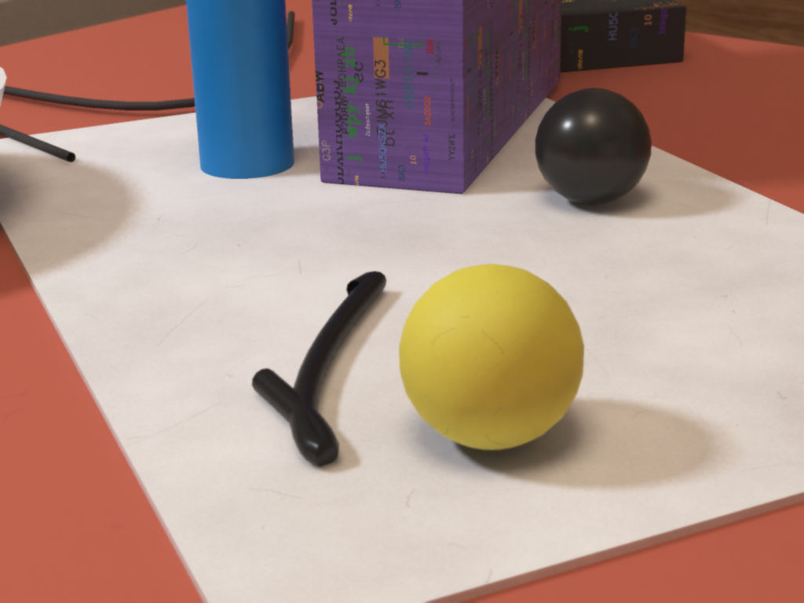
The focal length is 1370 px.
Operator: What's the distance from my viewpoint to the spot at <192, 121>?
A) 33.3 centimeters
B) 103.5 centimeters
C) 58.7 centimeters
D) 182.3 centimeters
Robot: C
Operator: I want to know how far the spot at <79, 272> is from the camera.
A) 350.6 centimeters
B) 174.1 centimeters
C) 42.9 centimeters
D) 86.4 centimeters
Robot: C
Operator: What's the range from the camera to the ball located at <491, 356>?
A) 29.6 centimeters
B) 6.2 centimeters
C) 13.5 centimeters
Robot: A
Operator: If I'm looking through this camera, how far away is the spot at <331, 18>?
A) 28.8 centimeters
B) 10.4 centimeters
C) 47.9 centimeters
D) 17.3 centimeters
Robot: C
